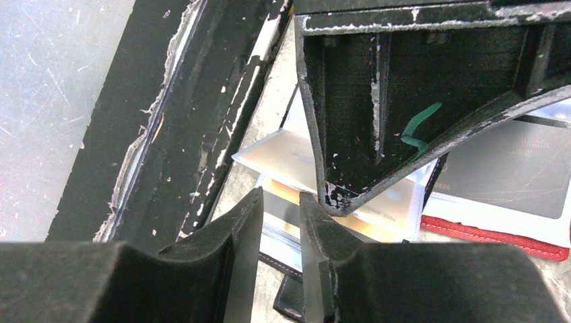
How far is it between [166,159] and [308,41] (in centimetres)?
17.0

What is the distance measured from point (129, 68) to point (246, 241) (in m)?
0.196

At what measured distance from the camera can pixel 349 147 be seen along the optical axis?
110mm

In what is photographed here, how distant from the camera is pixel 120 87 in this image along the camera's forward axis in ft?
0.744

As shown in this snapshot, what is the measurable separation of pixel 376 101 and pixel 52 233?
27.1cm

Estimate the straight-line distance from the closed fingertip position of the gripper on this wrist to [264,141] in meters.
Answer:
0.036

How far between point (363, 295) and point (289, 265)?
0.173 meters

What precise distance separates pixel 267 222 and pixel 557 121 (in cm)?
17.9

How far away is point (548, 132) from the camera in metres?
0.164

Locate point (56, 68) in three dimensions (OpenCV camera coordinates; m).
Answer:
(-0.196, -0.077, 0.242)

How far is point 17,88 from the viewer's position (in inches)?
9.81

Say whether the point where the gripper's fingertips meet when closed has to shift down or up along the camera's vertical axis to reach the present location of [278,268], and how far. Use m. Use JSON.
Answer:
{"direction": "down", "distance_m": 0.055}

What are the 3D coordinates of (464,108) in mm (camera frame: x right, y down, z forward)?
(53, -16, 88)

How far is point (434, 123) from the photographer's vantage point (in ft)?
0.308

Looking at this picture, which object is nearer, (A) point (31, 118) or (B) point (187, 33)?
(B) point (187, 33)

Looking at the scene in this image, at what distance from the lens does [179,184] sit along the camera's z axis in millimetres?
217

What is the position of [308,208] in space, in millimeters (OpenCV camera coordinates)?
(7, 19, 113)

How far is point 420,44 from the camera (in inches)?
3.35

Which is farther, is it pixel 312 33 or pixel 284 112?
pixel 284 112

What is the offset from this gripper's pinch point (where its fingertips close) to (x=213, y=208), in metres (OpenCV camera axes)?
(-0.051, 0.016, 0.063)

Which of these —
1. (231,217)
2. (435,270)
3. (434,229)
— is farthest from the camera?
(434,229)

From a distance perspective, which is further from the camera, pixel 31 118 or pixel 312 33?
pixel 31 118

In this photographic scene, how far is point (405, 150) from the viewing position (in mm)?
102

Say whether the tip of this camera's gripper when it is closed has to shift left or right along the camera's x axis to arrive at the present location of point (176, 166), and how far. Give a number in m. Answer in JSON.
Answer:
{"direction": "left", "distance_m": 0.080}

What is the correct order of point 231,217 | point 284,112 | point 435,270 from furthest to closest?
point 284,112 → point 231,217 → point 435,270

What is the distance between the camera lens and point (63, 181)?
0.765ft

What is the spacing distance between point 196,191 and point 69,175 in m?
0.111
